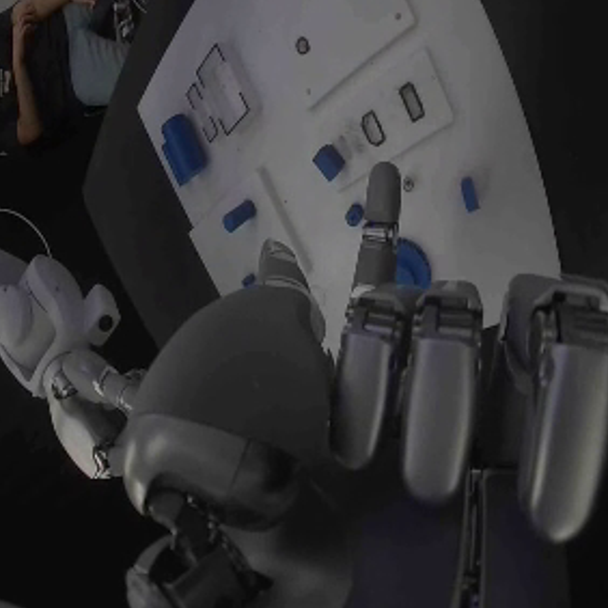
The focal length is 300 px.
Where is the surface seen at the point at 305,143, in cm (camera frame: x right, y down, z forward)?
(0.0, -11.9, 25.2)

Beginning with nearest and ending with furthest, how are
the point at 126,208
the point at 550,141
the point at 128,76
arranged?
the point at 550,141
the point at 128,76
the point at 126,208

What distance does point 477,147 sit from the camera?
0.18 m

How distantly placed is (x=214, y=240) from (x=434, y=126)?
0.878 ft

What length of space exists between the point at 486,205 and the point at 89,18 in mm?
1331

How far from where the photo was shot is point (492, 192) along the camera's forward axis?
0.637 ft

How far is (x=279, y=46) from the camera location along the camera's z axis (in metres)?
0.21

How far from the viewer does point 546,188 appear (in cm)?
17.5

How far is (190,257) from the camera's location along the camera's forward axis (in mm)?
416

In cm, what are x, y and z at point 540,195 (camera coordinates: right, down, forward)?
(18.6, -6.3, 17.5)

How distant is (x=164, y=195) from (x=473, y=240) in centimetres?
39.8

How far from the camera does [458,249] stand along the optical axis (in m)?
0.23

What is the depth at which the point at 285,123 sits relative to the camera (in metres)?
0.25

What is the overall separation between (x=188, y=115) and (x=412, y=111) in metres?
0.25

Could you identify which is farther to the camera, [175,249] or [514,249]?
[175,249]

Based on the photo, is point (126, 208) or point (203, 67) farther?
point (126, 208)

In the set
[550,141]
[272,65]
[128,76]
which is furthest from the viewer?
[128,76]

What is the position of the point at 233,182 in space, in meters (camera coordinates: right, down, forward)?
(-0.080, -0.109, 0.311)

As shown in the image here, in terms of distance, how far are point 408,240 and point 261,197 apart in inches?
5.89

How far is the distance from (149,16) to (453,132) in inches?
14.85

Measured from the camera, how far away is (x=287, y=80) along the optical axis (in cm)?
23.0

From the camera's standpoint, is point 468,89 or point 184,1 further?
point 184,1

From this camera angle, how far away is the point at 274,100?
245mm
